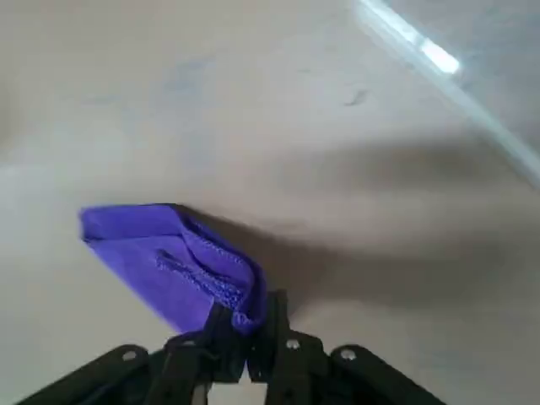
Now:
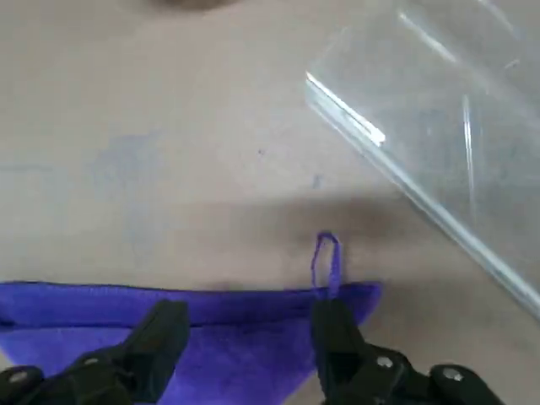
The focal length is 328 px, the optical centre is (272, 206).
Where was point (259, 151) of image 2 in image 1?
[305, 70]
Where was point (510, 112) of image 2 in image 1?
out of view
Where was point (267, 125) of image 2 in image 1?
[313, 42]
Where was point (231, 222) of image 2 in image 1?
[279, 141]
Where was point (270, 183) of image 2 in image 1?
[315, 102]
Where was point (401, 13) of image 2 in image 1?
out of view
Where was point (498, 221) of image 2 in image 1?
out of view
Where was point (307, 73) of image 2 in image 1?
out of view
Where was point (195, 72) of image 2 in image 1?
out of view
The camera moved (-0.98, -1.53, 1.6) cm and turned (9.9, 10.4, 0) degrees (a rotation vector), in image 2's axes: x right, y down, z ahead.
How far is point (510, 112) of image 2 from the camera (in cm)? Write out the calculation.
Same point in image 1: out of view, so can't triangulate
Depth by eye ≈ 17.0 cm
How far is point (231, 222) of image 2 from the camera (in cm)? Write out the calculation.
Same point in image 1: (279, 141)
Lens distortion: small
Corrected for the turn = (279, 141) rotated by (-9.9, -10.4, 0) degrees = (219, 198)
Parallax in y = 198 − 222 = -24 px
Pixels from centre = 198 − 206 = -8 px
Depth = (focal length × move down − pixels from centre × move ahead) / parallax = (328 × (-1.53) − (-8) × 1.6) / (-24) = (-501.84 − (-12.8)) / (-24) = -489.04 / (-24) = 20.4 cm
